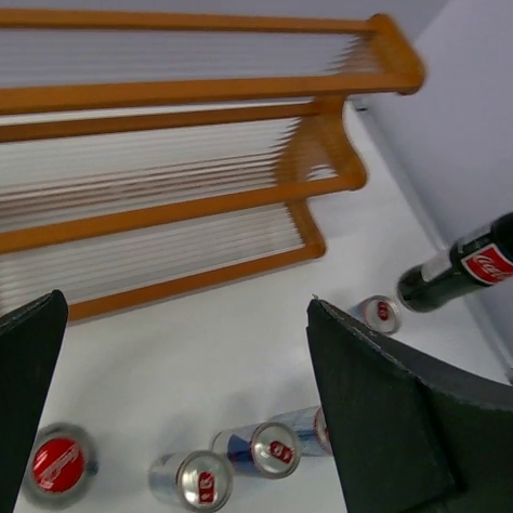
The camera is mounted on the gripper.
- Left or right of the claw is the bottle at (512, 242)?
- Right.
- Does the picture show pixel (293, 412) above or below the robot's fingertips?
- Below.
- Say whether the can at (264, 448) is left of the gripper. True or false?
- False.
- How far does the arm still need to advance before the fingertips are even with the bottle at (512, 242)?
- Roughly 21.0 cm.
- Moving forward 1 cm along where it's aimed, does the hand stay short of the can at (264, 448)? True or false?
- True.
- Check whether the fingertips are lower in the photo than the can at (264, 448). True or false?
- False.
